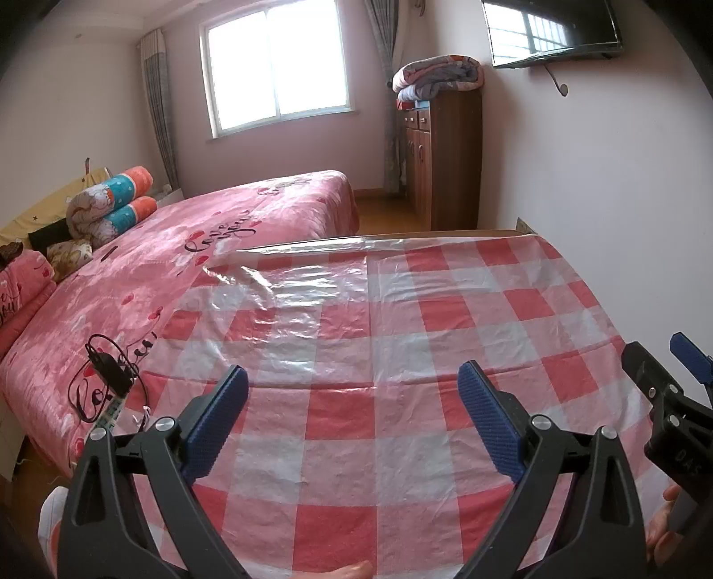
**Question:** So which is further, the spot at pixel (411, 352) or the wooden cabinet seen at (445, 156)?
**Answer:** The wooden cabinet seen at (445, 156)

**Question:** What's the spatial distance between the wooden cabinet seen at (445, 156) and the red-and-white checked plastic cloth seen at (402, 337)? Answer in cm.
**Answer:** 138.9 centimetres

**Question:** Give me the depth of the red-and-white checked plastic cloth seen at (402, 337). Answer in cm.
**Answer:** 27.1 centimetres

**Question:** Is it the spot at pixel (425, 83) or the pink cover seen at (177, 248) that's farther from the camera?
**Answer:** The spot at pixel (425, 83)

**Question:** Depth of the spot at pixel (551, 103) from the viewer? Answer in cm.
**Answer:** 58.1 centimetres

